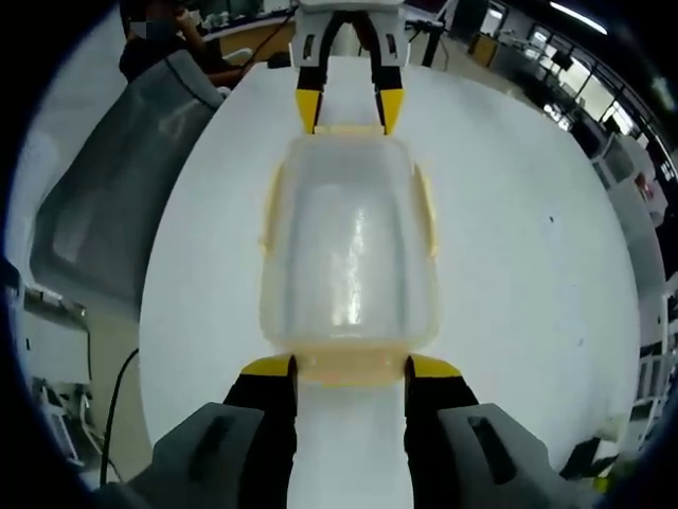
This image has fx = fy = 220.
**Question:** What is the range offset of pixel [196, 126] behind pixel [344, 425]? Answer in a sentence.
**Answer:** In this image, pixel [196, 126] is behind pixel [344, 425] by roughly 13.1 centimeters.

**Question:** What's the z-distance of pixel [209, 313] from the camera? Answer in a sentence.
**Answer:** In this image, the depth of pixel [209, 313] is roughly 18.5 centimeters.

**Question:** Identify the one closer to the camera: pixel [474, 350] or pixel [504, 209]. Answer in a sentence.
**Answer:** Between pixel [474, 350] and pixel [504, 209], the lens is nearest to pixel [474, 350].

**Question:** What's the depth to pixel [450, 341]? Answer in a sentence.
**Answer:** In this image, the depth of pixel [450, 341] is roughly 18.7 centimeters.

**Question:** From this vantage point, how far off is pixel [179, 347]? Tell me briefly.
**Answer:** The scene depth at pixel [179, 347] is 16.9 centimeters.

